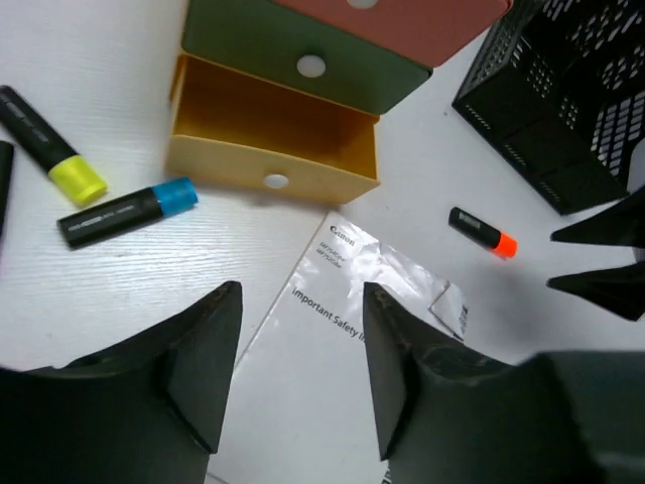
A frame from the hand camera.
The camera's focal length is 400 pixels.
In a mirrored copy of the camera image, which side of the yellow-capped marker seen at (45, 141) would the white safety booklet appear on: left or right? Left
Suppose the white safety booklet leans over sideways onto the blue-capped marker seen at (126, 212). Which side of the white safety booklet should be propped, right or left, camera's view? Left
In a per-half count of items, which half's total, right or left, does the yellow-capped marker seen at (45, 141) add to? Left
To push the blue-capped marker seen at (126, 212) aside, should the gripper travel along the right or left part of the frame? Left
